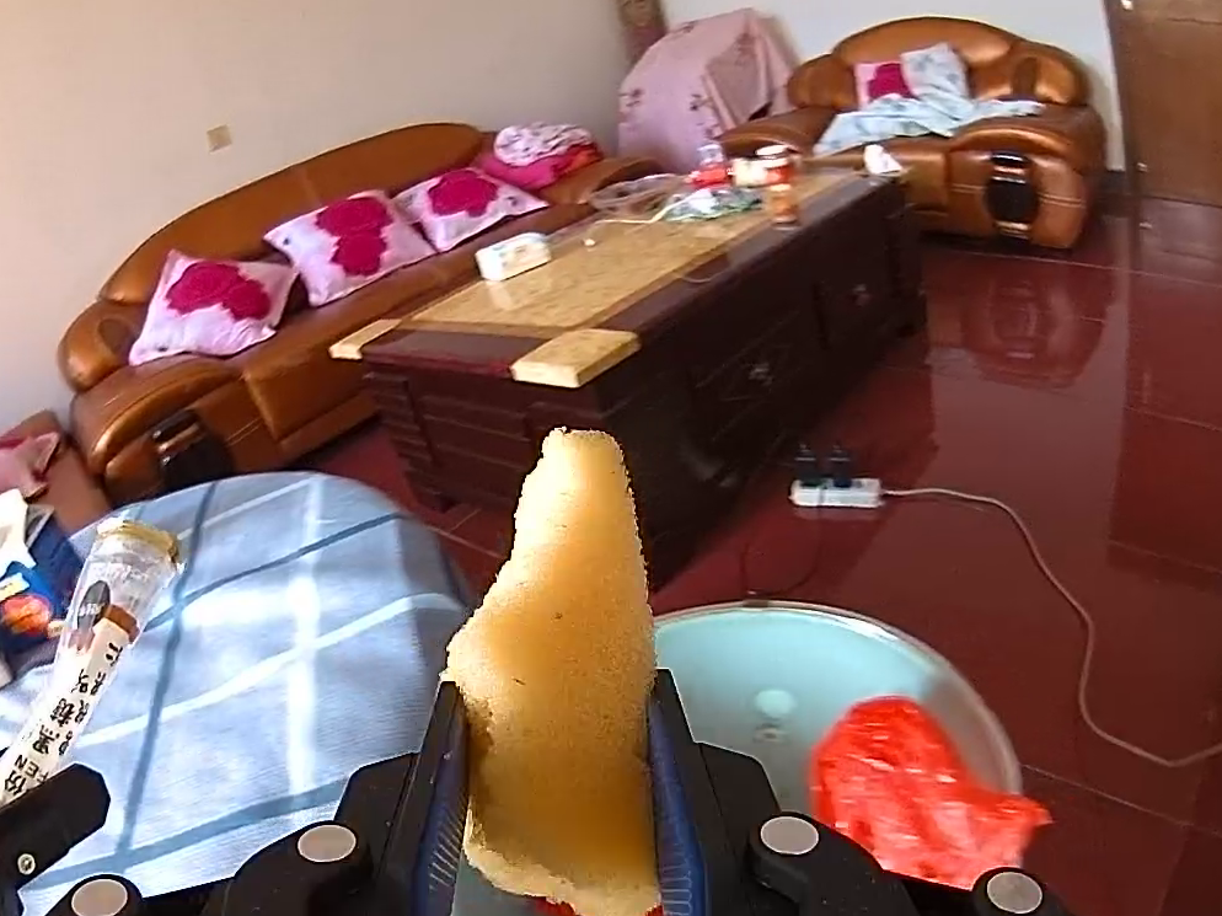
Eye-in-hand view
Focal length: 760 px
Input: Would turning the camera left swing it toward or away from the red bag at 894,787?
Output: away from
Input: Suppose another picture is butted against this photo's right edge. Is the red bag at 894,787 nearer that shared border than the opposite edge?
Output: yes
